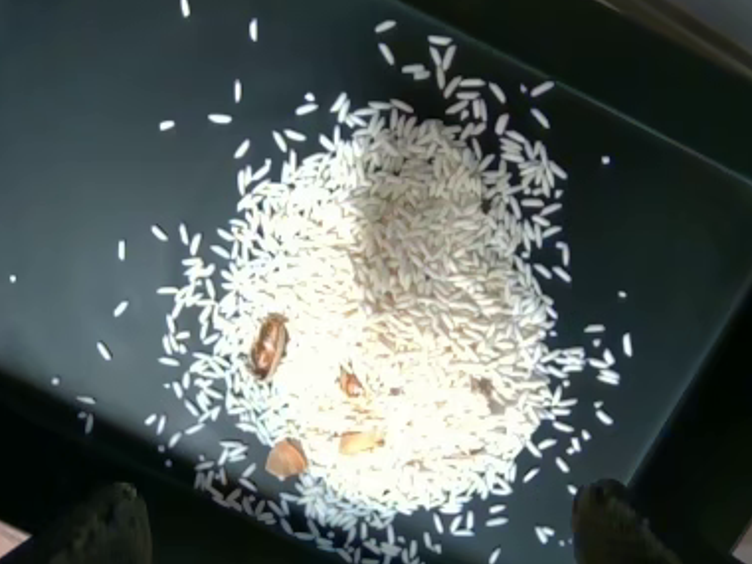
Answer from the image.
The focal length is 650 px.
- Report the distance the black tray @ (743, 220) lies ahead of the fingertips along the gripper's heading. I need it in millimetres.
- 111 mm.
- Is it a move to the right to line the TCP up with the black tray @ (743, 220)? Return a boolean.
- True
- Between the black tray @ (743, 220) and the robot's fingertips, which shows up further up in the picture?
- The black tray @ (743, 220).
